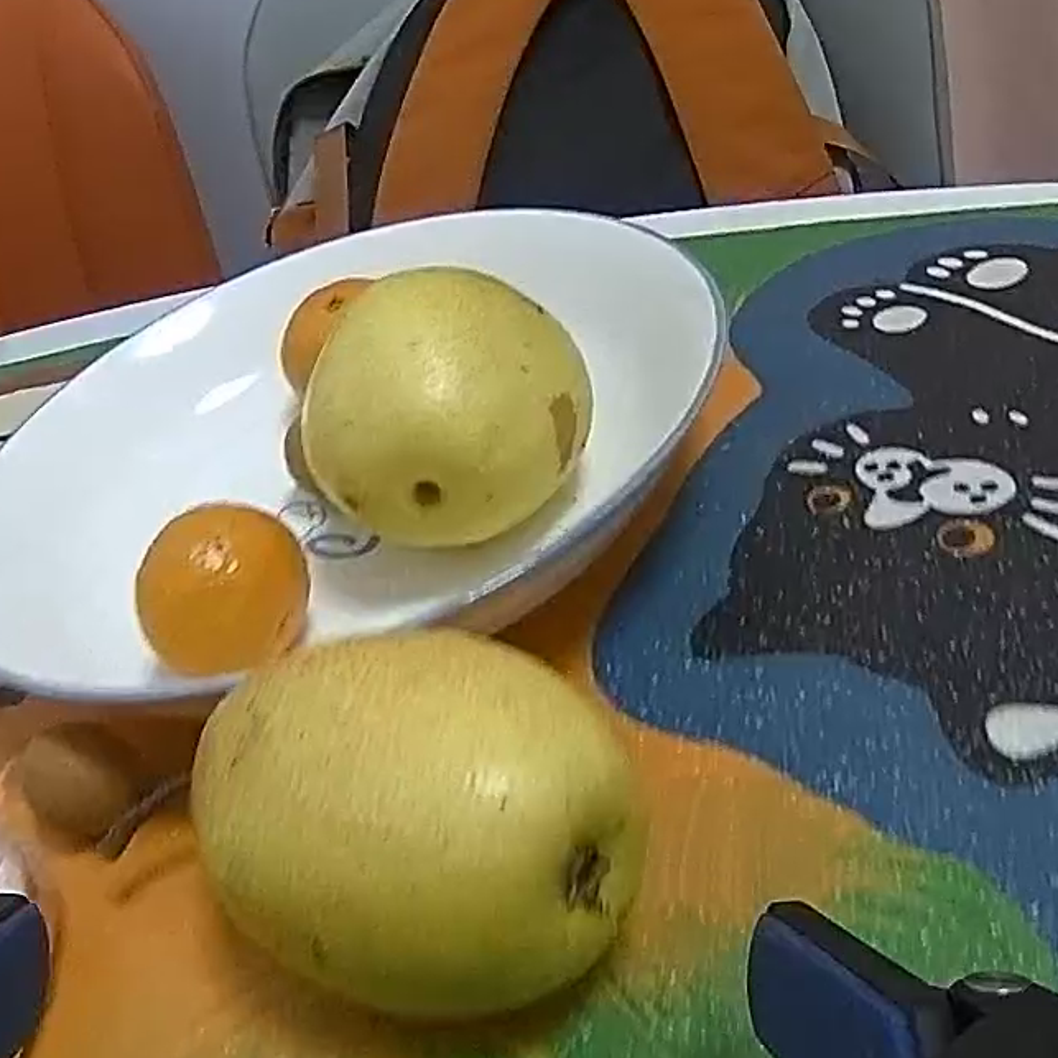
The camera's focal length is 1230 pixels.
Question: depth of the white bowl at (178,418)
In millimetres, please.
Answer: 374 mm.

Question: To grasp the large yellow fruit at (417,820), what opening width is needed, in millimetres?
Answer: 68 mm.

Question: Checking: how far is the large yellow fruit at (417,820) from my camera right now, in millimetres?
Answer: 170 mm.

